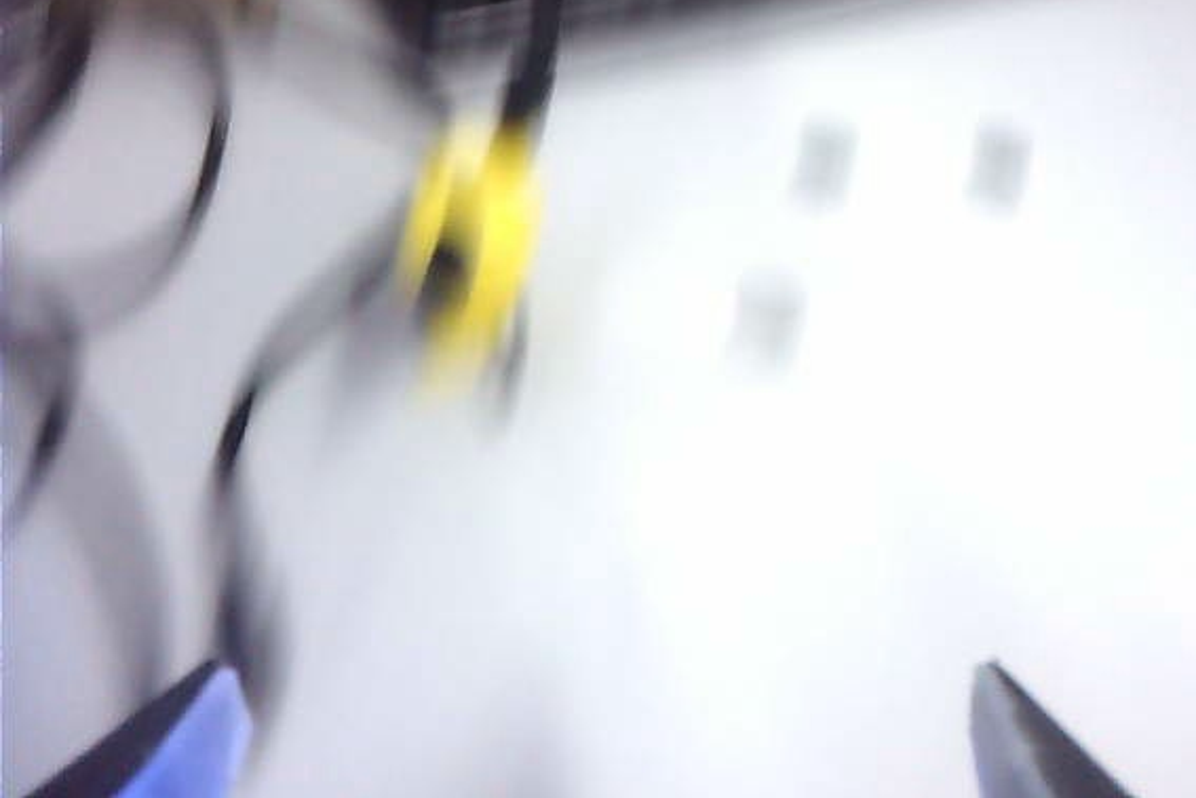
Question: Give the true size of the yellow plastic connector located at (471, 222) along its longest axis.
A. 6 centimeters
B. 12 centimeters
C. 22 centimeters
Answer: A

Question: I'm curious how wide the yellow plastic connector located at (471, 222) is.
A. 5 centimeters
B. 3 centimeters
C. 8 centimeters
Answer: B

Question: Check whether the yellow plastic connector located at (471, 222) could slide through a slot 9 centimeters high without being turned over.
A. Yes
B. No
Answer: A

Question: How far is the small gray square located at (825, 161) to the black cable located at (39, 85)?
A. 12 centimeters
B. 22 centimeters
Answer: B

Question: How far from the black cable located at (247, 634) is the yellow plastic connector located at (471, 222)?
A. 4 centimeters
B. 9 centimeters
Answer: B

